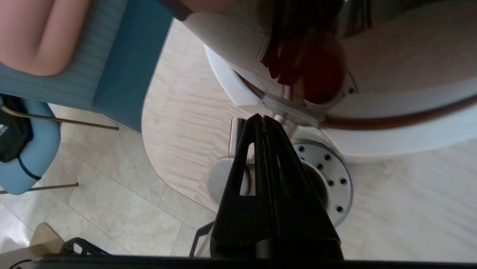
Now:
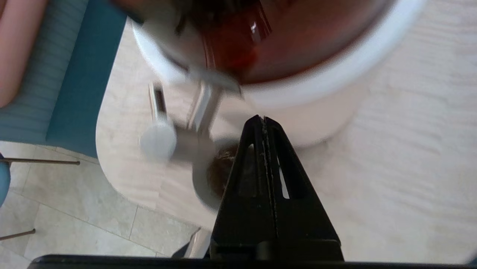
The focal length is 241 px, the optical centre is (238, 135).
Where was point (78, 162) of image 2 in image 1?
[117, 128]
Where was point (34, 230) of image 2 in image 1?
[77, 183]
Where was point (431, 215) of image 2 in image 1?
out of view
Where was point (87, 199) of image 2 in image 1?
[123, 164]
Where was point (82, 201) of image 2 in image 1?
[118, 165]
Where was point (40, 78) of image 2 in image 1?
[90, 47]
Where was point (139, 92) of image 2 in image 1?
[187, 79]
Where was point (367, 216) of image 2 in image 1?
[420, 249]
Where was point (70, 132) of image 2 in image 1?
[114, 102]
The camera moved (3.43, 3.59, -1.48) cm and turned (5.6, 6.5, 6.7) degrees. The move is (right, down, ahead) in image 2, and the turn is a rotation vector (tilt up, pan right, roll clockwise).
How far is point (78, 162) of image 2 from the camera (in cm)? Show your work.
Same point in image 1: (117, 128)
Lens distortion: small
Corrected for the turn = (117, 128) rotated by (-5.6, -6.5, -6.7) degrees = (81, 169)
Parallax in y = 169 - 162 = 7 px, too small to triangulate
Estimated depth ≈ 143.1 cm
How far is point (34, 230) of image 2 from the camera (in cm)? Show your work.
Same point in image 1: (77, 183)
Lens distortion: small
Corrected for the turn = (77, 183) rotated by (-5.6, -6.5, -6.7) degrees = (37, 236)
Parallax in y = 236 - 230 = 6 px, too small to triangulate
Estimated depth ≈ 145.9 cm
